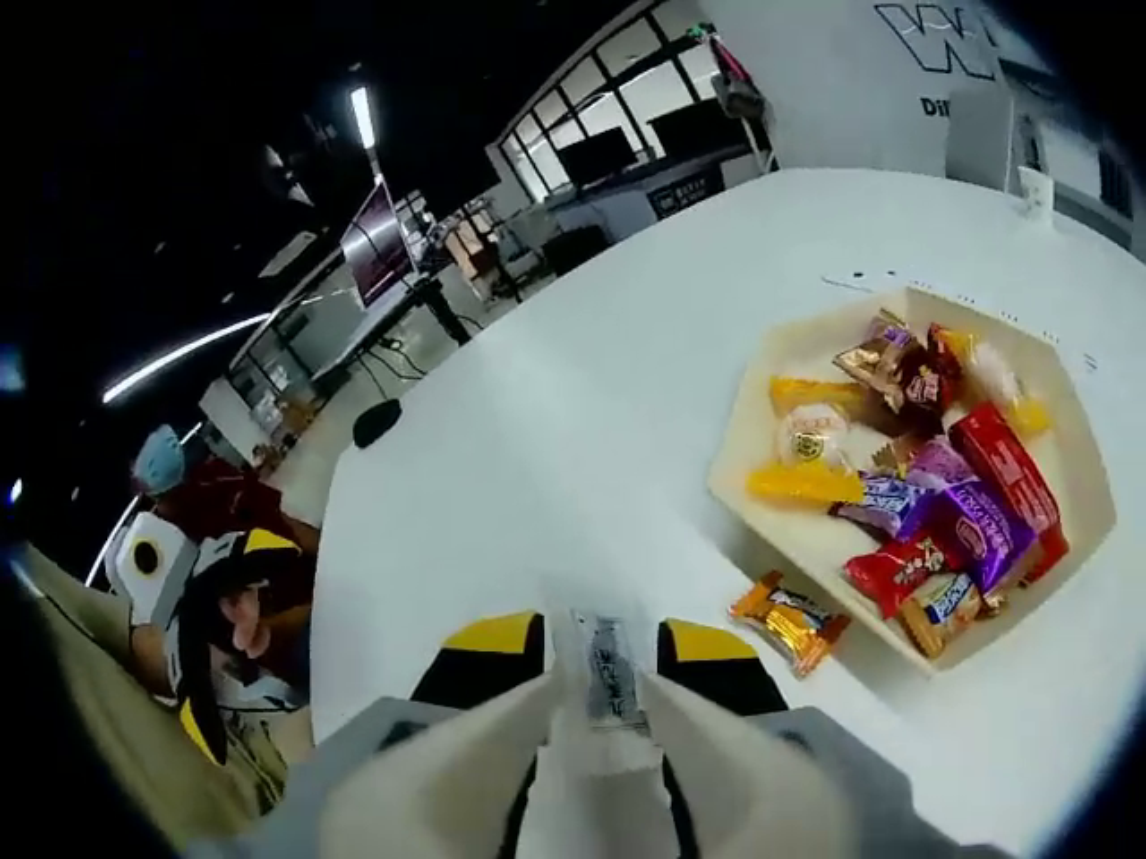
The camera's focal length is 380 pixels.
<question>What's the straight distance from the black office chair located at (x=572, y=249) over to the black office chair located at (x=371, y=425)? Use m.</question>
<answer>2.256</answer>
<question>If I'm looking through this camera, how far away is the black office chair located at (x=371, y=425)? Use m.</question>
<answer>0.482</answer>
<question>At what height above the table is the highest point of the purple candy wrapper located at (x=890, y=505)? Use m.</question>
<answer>0.028</answer>
